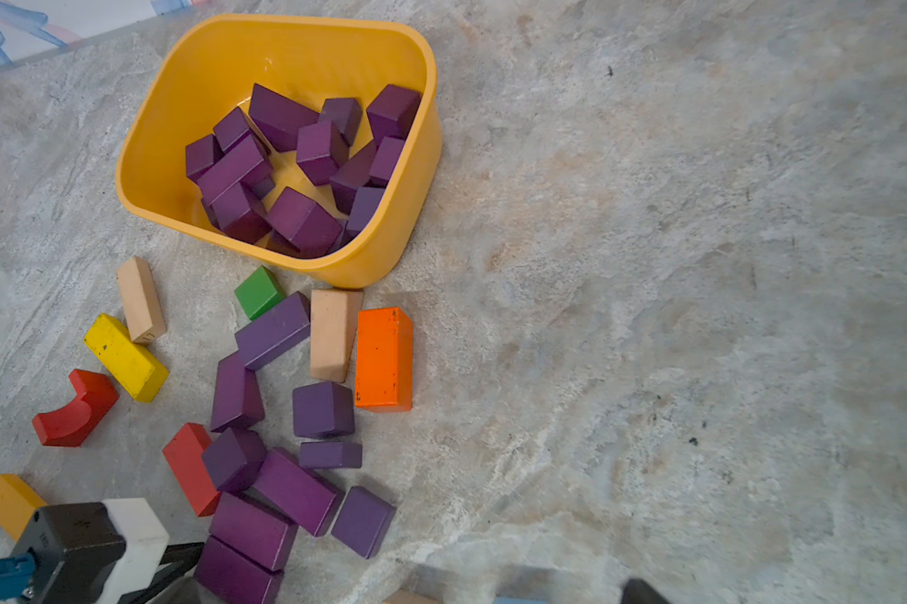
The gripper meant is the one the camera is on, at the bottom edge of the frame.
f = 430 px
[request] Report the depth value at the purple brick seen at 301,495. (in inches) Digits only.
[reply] 11.6
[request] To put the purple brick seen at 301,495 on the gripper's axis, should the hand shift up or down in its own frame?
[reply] down
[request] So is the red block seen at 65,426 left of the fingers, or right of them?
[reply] left
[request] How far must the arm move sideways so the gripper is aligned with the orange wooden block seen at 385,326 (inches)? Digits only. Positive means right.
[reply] -1.0
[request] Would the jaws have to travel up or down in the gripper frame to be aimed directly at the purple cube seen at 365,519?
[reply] down
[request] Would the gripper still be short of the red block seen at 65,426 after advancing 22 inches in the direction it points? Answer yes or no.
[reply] no
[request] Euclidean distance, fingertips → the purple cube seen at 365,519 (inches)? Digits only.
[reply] 7.5
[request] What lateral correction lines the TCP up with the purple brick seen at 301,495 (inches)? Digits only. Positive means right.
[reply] -3.3
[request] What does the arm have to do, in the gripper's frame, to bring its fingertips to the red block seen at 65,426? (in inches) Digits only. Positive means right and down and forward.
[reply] [-12.4, 5.1, 9.7]
